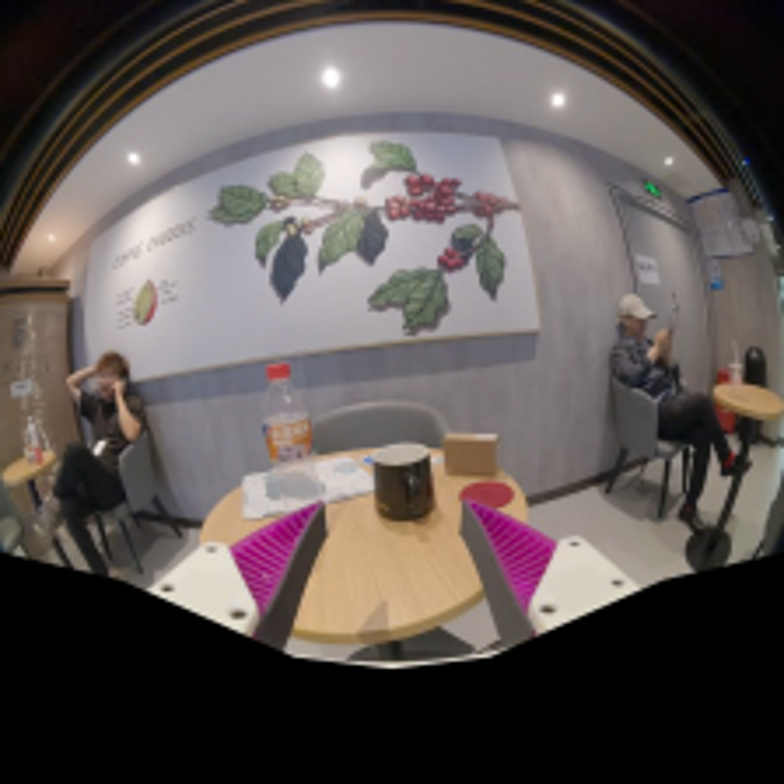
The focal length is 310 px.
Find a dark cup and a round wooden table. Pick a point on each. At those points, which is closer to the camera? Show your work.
Dark cup: at (400, 484), depth: about 41.8 cm
Round wooden table: at (386, 579), depth: about 30.4 cm
Depths: 30.4 < 41.8
Closer to the camera: round wooden table
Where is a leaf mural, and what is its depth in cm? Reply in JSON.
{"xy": [351, 239], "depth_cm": 133.4}
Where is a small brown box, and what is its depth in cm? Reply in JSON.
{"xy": [470, 453], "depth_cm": 54.9}
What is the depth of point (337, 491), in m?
0.544
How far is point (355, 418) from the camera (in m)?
1.389
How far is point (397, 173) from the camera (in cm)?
128.8
